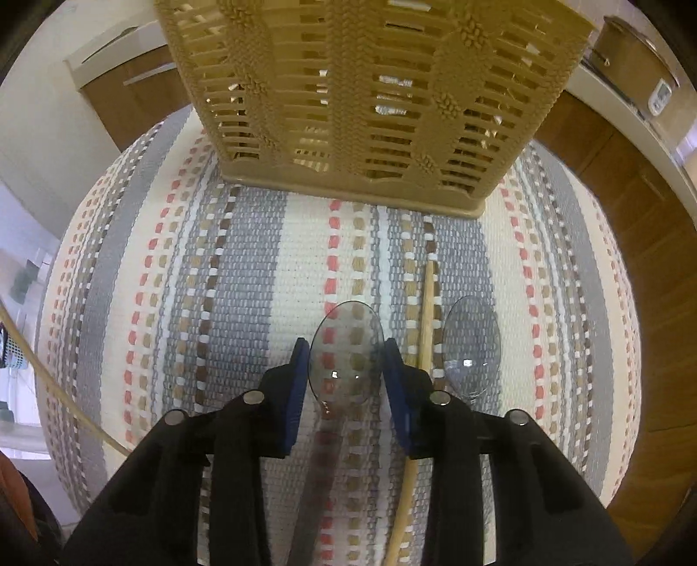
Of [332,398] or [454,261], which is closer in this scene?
[332,398]

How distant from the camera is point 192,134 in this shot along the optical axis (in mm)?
188

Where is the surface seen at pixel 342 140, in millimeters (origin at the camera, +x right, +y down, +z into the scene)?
(-3, -71, 121)

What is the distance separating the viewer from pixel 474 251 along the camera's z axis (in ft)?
0.50

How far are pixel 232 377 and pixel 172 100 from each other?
0.49m

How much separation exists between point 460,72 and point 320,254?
11.6 centimetres

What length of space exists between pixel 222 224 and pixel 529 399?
21.8cm

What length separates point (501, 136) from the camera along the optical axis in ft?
0.32

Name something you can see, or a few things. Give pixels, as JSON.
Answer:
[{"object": "clear plastic spoon", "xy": [346, 353]}]

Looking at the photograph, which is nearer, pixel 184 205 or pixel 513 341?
pixel 513 341

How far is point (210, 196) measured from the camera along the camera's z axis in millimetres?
162

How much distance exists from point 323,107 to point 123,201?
19.1cm

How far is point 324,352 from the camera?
130 millimetres

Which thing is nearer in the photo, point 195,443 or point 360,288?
point 195,443

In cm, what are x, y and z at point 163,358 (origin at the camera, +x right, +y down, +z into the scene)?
(-10.6, 4.4, 12.4)

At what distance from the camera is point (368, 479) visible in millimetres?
108

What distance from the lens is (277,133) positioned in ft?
0.40

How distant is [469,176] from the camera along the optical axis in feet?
0.43
